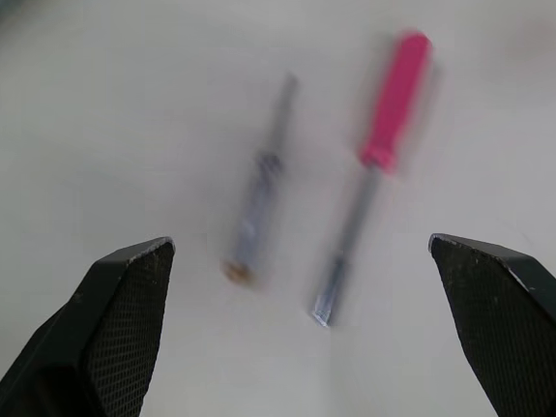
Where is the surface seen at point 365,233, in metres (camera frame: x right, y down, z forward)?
(0.045, 0.013, 0.195)

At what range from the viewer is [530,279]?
69 millimetres

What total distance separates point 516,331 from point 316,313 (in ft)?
0.381

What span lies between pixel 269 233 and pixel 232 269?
2.6 centimetres

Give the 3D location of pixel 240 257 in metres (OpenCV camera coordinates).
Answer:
(-0.019, 0.024, 0.186)

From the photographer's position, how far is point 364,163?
0.201 m

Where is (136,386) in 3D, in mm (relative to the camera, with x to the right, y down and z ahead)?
(-28, 35, 72)

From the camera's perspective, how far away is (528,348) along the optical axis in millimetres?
65

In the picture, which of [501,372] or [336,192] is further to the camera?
[336,192]

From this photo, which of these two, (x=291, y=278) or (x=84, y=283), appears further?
(x=291, y=278)

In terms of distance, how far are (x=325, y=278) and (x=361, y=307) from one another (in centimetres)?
2.2

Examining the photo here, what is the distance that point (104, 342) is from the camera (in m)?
0.060

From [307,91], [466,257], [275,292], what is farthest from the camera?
[307,91]

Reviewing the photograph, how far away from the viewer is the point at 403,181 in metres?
0.209

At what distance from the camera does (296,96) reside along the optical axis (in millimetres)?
230

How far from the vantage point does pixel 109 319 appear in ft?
0.202

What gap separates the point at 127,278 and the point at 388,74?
0.634ft

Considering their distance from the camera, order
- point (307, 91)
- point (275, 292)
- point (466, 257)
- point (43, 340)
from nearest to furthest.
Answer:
1. point (43, 340)
2. point (466, 257)
3. point (275, 292)
4. point (307, 91)

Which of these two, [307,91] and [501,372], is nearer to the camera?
[501,372]

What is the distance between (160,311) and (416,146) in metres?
0.177

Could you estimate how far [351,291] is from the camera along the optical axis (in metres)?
0.183

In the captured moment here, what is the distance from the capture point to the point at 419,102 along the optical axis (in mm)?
229
